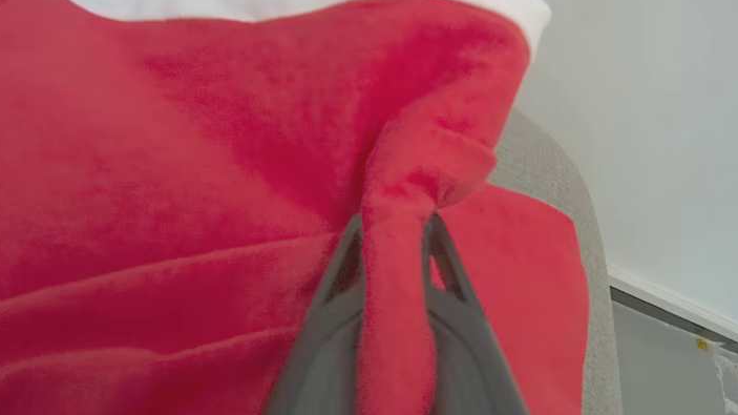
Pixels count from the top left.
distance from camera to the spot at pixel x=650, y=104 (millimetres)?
409

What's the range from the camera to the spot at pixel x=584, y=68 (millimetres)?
396

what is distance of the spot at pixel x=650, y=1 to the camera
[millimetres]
343

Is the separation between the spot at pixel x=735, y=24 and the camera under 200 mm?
No.

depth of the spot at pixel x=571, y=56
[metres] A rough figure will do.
0.39

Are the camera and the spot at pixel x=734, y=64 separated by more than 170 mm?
Yes.

